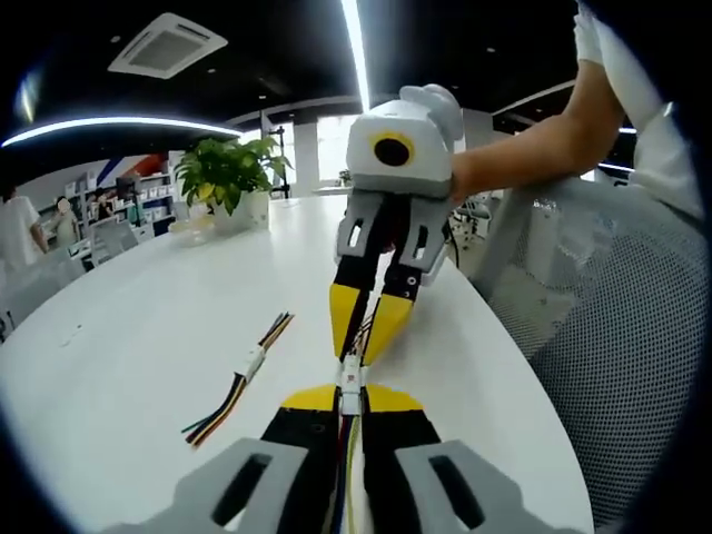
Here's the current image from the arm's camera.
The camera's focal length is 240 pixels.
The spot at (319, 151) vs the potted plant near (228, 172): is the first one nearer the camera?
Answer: No.
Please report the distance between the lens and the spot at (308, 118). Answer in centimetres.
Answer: Roughly 462 cm.
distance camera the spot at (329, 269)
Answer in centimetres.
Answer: Roughly 35 cm.
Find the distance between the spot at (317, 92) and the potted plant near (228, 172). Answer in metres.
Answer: Roughly 4.50 m.
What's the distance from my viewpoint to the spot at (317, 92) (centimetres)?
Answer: Roughly 358 cm.
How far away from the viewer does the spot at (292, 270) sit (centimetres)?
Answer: Roughly 35 cm.
